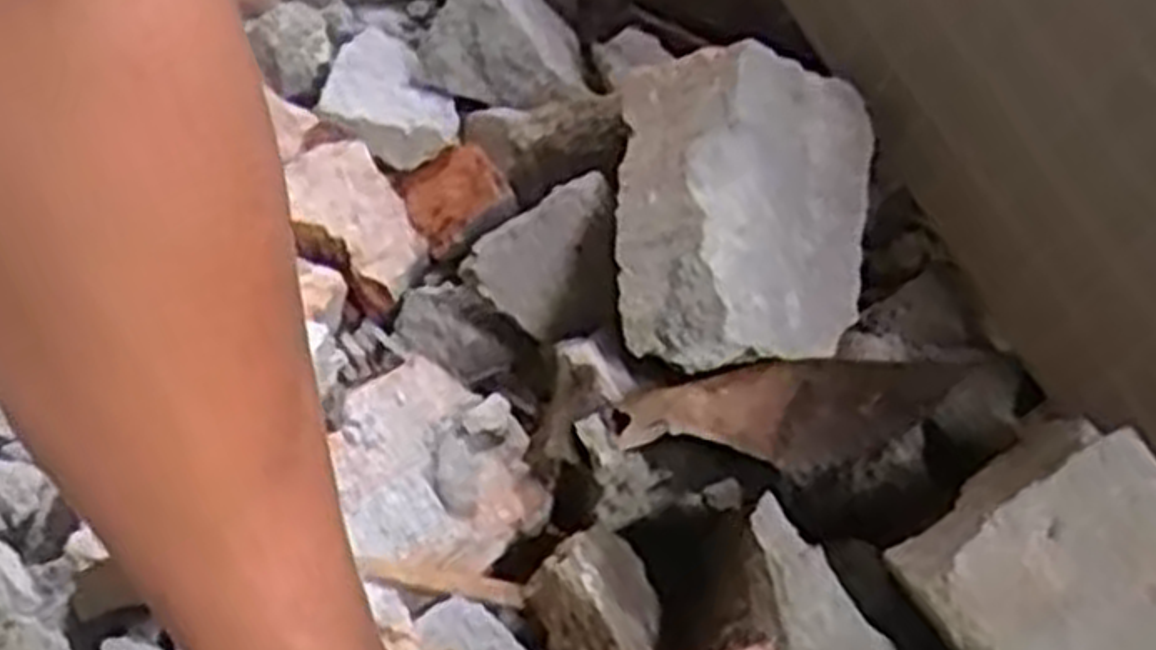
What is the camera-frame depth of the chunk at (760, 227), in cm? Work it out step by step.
Edge pixels: (745, 41), (745, 363)
Actual span across the line of sight ≈ 11.1 cm
Span in pixels = 363 − 41 = 322 px
Focal length ≈ 1280 px
Distance = focal length × actual span ÷ span in pixels = 1280 × 11.1 ÷ 322 = 44.1 cm
